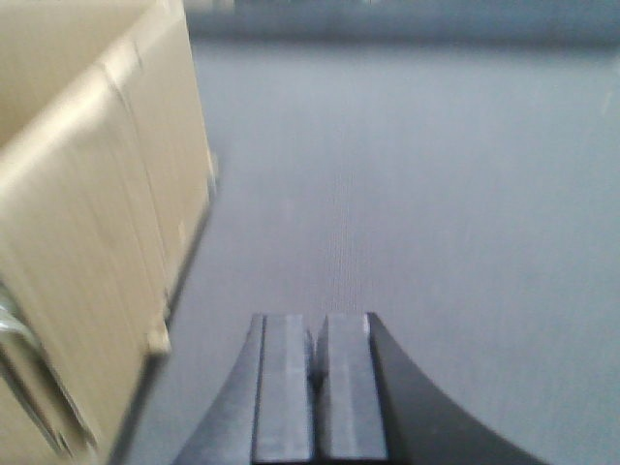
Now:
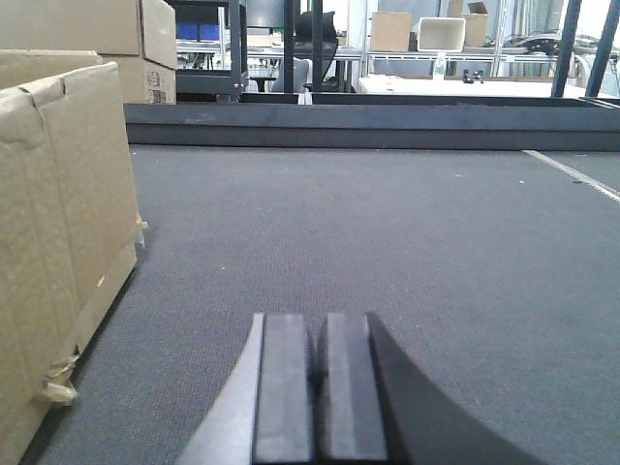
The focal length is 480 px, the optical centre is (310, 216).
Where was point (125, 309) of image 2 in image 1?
[202, 248]
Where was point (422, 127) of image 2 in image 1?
[505, 21]
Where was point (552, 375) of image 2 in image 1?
[602, 343]
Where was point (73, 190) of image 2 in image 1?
[153, 163]
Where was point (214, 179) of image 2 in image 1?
[276, 90]
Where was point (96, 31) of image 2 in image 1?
out of view
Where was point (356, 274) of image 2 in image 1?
[418, 217]
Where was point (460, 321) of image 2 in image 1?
[518, 277]
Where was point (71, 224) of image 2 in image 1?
[154, 196]
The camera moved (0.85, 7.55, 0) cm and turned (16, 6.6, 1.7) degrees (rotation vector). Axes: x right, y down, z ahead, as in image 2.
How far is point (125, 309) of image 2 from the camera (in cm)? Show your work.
In image 1: (202, 248)
Lens distortion: small
Without the rotation = (202, 248) rotated by (-16, -6.6, -1.7) degrees = (136, 397)
Shift in y = 397 - 309 = 88 px
Pixels from centre = 397 - 216 = 181 px
Depth = (focal length * move down - pixels from centre * move ahead) / shift = (480 * 7.55 - 181 * 0) / 88 = (3624 - 0) / 88 = 3624 / 88 = 41.2 cm
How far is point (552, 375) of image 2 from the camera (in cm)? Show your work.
In image 1: (602, 343)
Lens distortion: small
Without the rotation = (602, 343) rotated by (-16, -6.6, -1.7) degrees = (565, 479)
Shift in y = 479 - 375 = 104 px
Pixels from centre = 479 - 216 = 263 px
Depth = (focal length * move down - pixels from centre * move ahead) / shift = (480 * 7.55 - 263 * 0) / 104 = (3624 - 0) / 104 = 3624 / 104 = 34.8 cm
